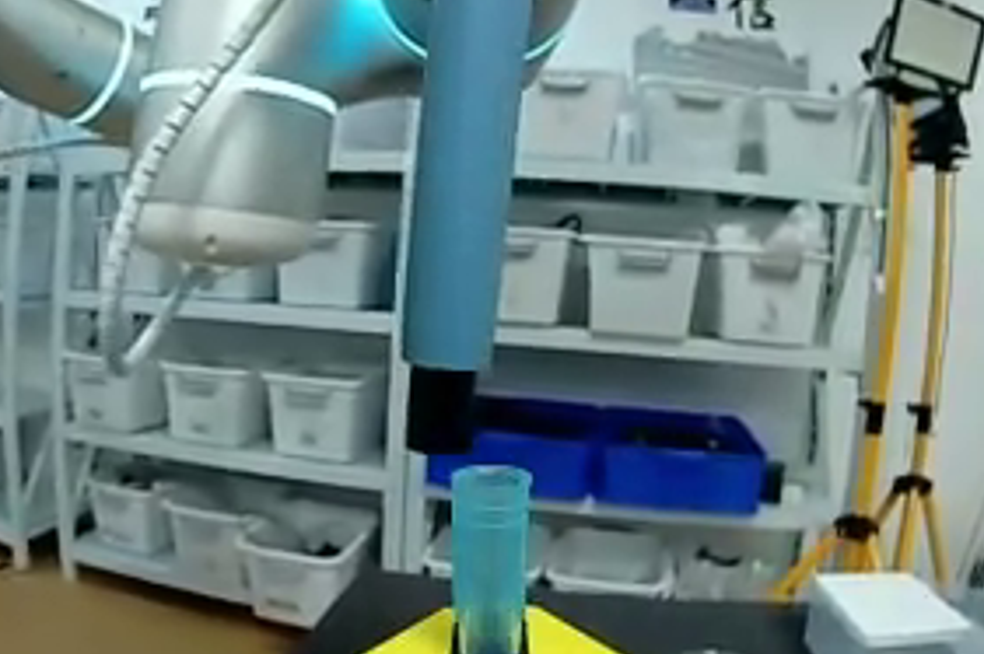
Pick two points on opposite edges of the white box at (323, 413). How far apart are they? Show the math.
Real span: about 24.3 cm
Edges: (323, 372), (323, 459)
Span in the image = 459 - 372 = 87 px
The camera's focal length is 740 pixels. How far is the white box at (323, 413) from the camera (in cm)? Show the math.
Depth = focal length * real span / span in the image = 740 * 24.3 / 87 = 206.7 cm
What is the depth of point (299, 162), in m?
0.326
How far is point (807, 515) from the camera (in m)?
1.786
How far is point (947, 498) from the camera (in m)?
2.204
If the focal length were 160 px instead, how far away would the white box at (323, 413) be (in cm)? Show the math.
Depth = focal length * real span / span in the image = 160 * 24.3 / 87 = 44.7 cm
